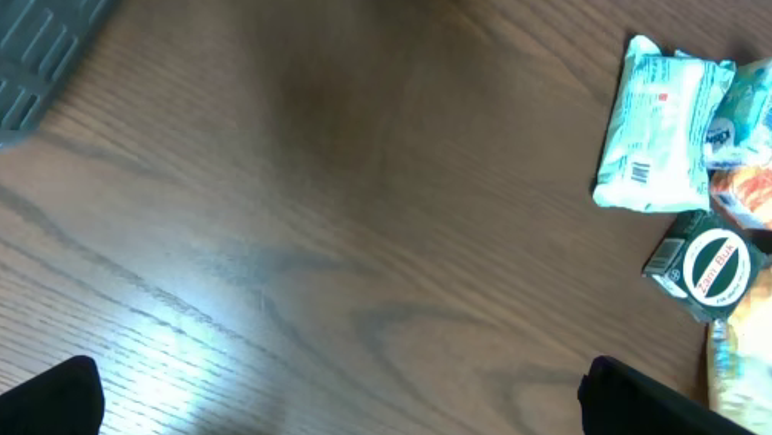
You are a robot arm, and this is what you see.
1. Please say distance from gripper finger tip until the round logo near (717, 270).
380 mm
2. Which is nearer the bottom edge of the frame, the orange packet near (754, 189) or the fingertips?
the fingertips
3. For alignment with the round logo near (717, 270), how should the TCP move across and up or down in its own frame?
right: 275 mm, then down: 123 mm
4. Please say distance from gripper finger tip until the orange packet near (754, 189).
399 mm
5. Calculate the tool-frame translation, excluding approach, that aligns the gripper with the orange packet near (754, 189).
right: 299 mm, then down: 69 mm
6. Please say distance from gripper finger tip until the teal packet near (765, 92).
388 mm
